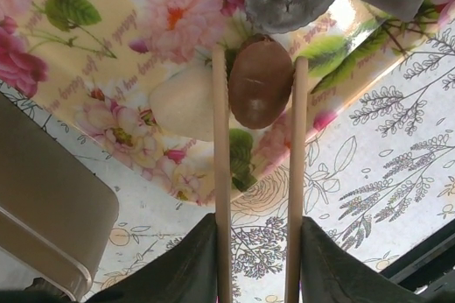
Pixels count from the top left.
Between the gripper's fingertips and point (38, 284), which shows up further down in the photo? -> point (38, 284)
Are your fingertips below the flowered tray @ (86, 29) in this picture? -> yes
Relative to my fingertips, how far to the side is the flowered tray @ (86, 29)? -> 66 millimeters to the left
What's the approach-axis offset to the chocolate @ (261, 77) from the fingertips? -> 34 millimeters
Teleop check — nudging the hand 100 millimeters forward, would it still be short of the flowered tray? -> no
